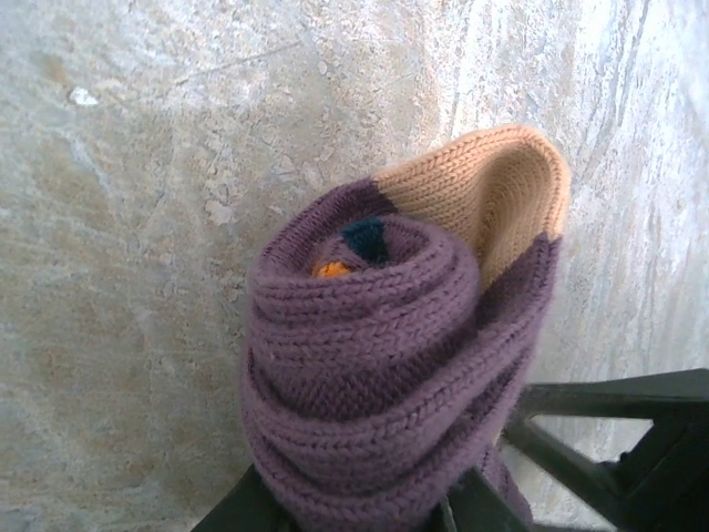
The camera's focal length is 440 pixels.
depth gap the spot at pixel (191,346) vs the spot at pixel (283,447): 0.03 m
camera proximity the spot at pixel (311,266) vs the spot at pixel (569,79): the spot at pixel (311,266)
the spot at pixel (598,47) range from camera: 0.18 m
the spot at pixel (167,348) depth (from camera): 0.08 m
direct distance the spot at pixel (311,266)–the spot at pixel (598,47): 0.17 m
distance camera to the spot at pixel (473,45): 0.13 m
